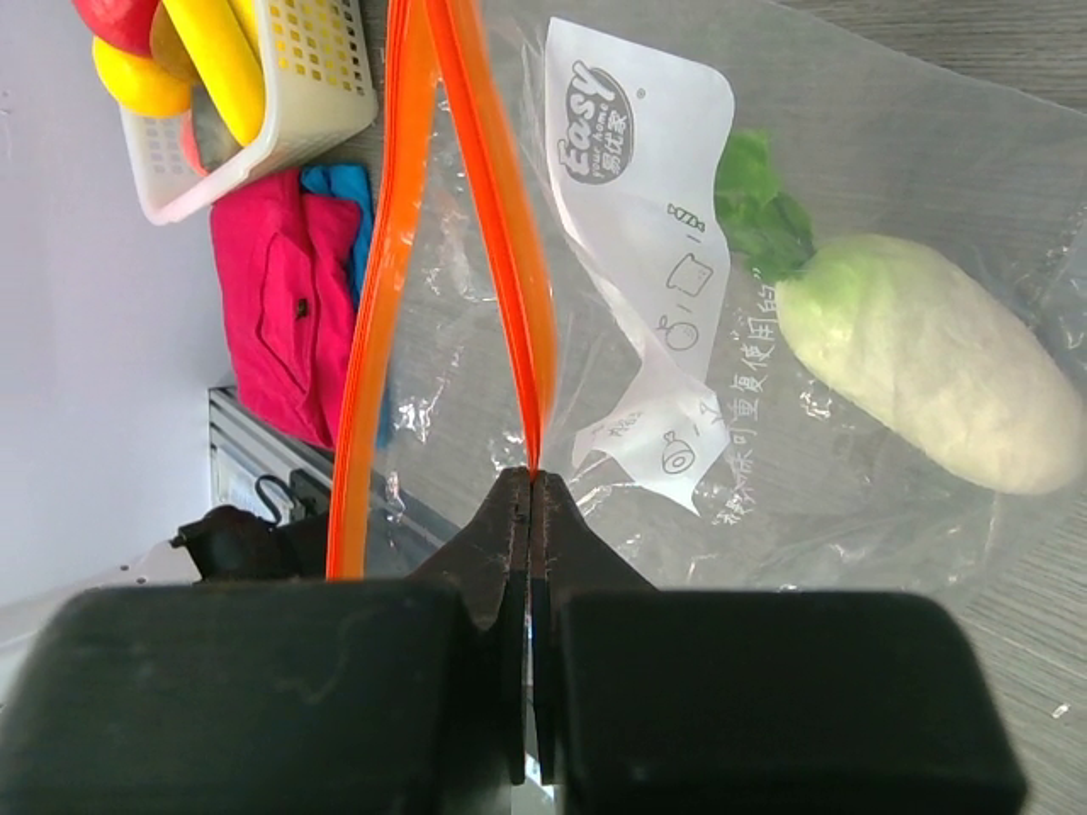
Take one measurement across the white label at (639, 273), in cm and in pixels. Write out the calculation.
Actual size ≈ 24.4 cm
Edge pixels: (639, 46), (639, 483)
Size in the image = 483 - 46 = 437 px
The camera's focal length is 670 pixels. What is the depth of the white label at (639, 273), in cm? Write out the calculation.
Distance = focal length × actual size / size in the image = 670 × 24.4 / 437 = 37.4 cm
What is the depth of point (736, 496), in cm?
36.1
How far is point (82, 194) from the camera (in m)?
0.638
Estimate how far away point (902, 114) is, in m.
0.275
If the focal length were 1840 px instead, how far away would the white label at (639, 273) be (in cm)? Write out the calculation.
Distance = focal length × actual size / size in the image = 1840 × 24.4 / 437 = 102.7 cm
